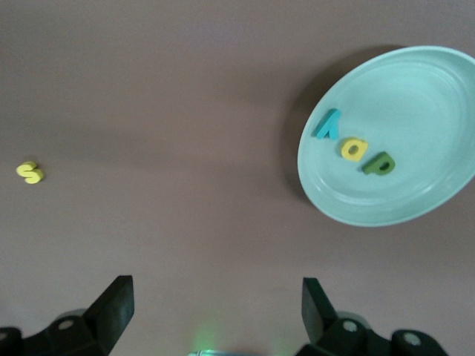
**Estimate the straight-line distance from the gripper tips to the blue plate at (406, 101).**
About 0.258 metres.

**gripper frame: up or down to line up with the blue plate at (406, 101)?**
Up.

